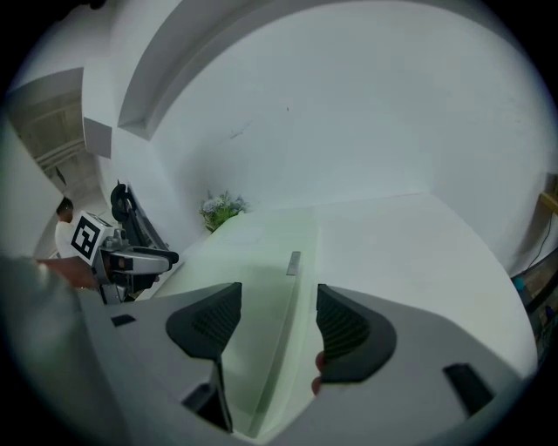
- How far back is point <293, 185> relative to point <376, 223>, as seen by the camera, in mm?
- 148 mm.
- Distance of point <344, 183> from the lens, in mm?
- Depth: 330 mm.
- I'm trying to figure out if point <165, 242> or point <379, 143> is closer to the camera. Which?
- Point <379, 143> is nearer the lens.
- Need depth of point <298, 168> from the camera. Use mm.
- About 354 mm.
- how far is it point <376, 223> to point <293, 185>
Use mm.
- They're about 244 mm apart.
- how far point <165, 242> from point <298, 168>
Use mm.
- About 784 mm, straight-line.
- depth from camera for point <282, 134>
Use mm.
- Depth: 318 mm.
